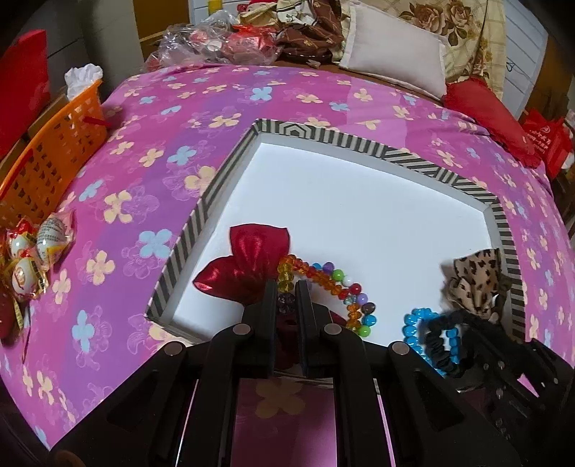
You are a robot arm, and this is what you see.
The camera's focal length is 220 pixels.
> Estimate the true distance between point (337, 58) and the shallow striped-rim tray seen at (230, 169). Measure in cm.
My estimate is 68.7 cm.
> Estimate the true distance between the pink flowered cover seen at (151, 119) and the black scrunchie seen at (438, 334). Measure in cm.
My estimate is 49.0 cm.
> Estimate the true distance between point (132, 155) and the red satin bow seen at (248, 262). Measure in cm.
My estimate is 26.5 cm.
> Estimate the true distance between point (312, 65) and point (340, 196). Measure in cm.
My estimate is 60.9 cm.
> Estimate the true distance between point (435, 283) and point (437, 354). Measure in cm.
My estimate is 7.0 cm.
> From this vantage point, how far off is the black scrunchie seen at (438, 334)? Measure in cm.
It's roughly 12.8 cm from the lens.
